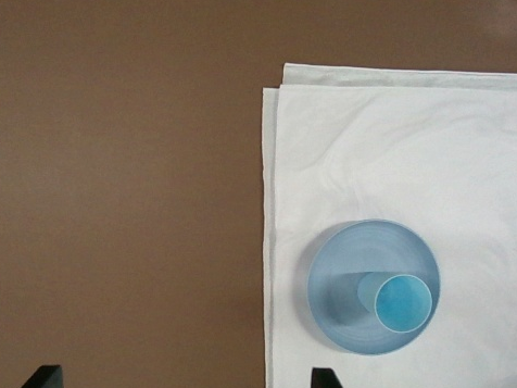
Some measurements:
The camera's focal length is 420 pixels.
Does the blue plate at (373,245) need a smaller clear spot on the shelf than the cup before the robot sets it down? no
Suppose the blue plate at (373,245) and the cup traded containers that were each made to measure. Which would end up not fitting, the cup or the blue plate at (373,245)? the blue plate
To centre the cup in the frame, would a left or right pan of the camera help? right
